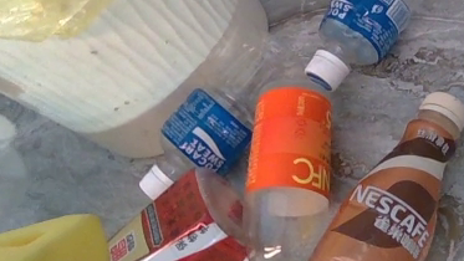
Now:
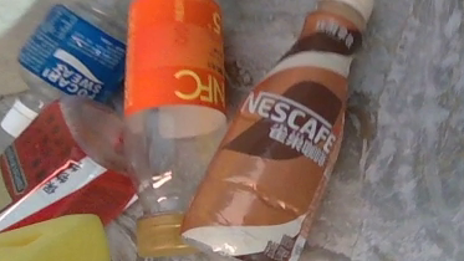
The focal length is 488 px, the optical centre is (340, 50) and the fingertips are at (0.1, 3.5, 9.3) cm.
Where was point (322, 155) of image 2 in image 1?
[417, 249]
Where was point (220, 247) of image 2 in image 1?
out of view
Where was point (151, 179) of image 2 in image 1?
[262, 250]
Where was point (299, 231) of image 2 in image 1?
out of view
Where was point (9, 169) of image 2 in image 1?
[149, 224]
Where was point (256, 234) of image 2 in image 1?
out of view
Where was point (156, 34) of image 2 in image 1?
[280, 124]
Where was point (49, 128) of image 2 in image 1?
[185, 193]
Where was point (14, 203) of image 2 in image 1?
[150, 253]
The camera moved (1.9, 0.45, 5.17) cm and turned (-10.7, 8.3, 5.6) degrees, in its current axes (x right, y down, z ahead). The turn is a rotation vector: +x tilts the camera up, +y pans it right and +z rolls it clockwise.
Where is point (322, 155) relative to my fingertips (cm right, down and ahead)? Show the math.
In image 1: (417, 249)
Lens distortion: small
Corrected for the turn = (417, 249) rotated by (10.7, -8.3, -5.6) degrees = (357, 143)
Shift in x = 357 − 322 = 35 px
Pixels from centre = 357 − 340 = 17 px
Depth = (focal length × move right − pixels from centre × move ahead) ÷ shift = (488 × 1.9 − 17 × 5.17) ÷ 35 = (927.2 − 87.89) ÷ 35 = 839.31 ÷ 35 = 24.0 cm
Right of the camera = (x − centre x) × depth ÷ focal length = (322 − 340) × 24.0 ÷ 488 = -0.9 cm
Down from the camera = (y − centre y) × depth ÷ focal length = (155 − 50) × 24.0 ÷ 488 = 5.2 cm
From the fingertips = (right, down, depth) − fingertips = (-0.9, 5.2, 24.0) − (0.1, 3.5, 9.3) = (-1.0, 1.7, 14.7) cm
If I closed now, would that point be between the fingertips? no
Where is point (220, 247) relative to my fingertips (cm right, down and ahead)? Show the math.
In image 1: out of view, so can't triangulate
Depth by eye ≈ 20.8 cm
Right of the camera = (x − centre x) × depth ÷ focal length = (220 − 340) × 20.8 ÷ 488 = -5.1 cm
Down from the camera = (y − centre y) × depth ÷ focal length = (247 − 50) × 20.8 ÷ 488 = 8.4 cm
From the fingertips = (right, down, depth) − fingertips = (-5.1, 8.4, 20.8) − (0.1, 3.5, 9.3) = (-5.2, 4.9, 11.5) cm
If I closed now, would that point be between the fingertips? no
